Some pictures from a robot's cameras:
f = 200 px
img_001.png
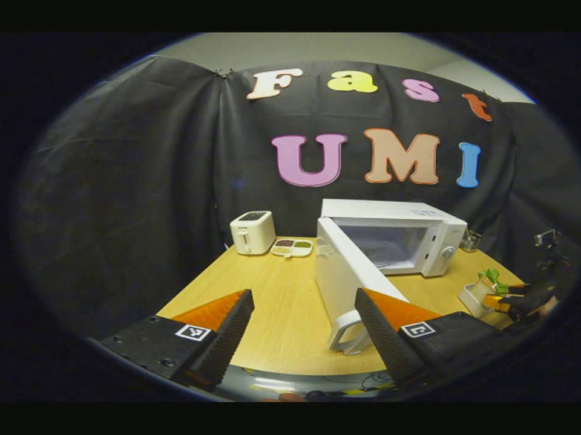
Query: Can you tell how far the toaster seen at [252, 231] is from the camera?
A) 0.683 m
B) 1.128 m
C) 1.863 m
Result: A
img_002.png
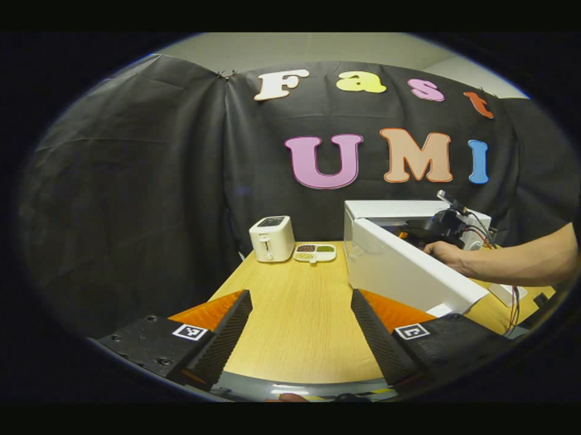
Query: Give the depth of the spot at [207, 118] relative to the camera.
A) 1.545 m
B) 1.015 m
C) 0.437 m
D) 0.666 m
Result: D
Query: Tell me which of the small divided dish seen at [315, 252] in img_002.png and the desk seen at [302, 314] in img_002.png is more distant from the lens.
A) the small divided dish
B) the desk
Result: A
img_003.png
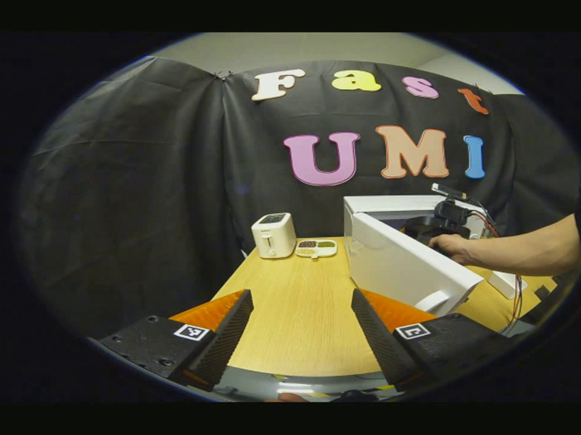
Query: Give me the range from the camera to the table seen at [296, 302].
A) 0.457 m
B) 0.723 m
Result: A
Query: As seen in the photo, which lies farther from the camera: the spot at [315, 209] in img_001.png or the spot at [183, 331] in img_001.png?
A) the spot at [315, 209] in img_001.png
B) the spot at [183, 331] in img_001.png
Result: A
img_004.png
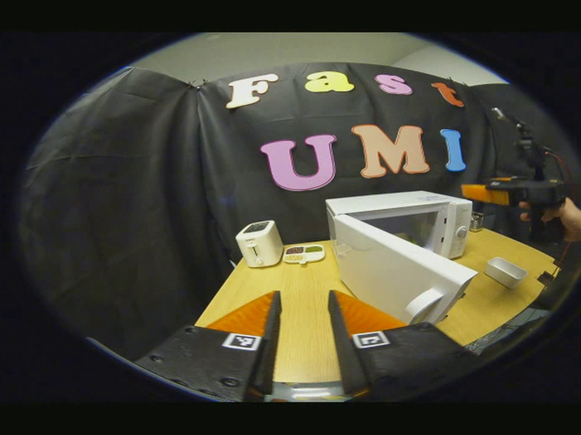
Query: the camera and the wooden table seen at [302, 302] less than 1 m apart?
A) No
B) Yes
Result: B
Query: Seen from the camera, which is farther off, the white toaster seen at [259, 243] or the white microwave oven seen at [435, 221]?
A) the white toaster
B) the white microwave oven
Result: A
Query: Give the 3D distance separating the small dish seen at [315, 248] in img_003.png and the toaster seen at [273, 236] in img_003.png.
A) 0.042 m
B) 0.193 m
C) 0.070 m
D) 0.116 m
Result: B
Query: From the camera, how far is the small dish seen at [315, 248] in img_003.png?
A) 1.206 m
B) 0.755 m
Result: B
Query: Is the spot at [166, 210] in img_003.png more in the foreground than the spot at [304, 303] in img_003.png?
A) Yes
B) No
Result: B
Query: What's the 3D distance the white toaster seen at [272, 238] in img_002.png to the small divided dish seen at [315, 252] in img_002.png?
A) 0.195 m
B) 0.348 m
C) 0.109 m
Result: A
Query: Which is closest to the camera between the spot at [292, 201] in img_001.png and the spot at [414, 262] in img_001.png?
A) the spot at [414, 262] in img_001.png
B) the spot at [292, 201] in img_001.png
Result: A
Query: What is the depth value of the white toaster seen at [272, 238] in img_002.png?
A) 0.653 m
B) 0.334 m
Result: A
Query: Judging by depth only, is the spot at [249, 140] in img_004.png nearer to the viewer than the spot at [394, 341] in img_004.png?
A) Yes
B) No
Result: B
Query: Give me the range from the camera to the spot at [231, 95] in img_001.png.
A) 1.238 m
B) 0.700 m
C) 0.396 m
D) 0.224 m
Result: B
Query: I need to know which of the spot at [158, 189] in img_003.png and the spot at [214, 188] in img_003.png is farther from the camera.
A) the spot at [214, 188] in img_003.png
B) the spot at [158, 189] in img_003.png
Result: A
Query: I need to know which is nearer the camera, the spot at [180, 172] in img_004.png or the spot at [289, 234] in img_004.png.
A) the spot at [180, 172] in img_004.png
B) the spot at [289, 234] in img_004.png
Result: A
